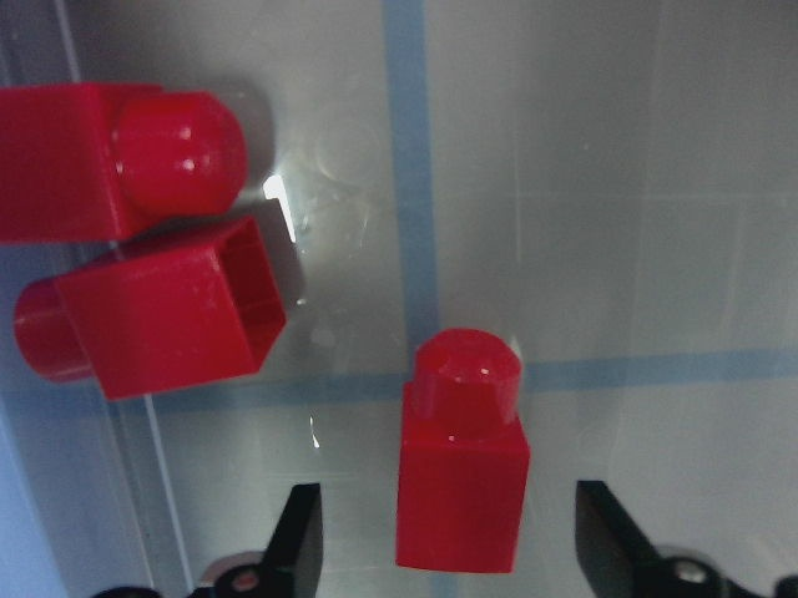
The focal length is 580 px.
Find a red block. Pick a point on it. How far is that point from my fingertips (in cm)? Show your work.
Where the fingertips would meet: pixel (447, 508), depth ≈ 16.0 cm
Red block: pixel (464, 461), depth ≈ 13.6 cm
Ahead = object depth − fingertip depth = 13.6 − 16.0 = -2.4 cm
Right of the fingertips ≈ 0.2 cm
Down from the fingertips ≈ -2.0 cm
Straight-line distance = √(ahead² + right² + down²) = √((-2.4)² + 0.2² + (-2.0)²) = 3.1 cm
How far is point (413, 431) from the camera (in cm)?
14.0
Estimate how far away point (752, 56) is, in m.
0.143
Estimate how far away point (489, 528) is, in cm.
14.1
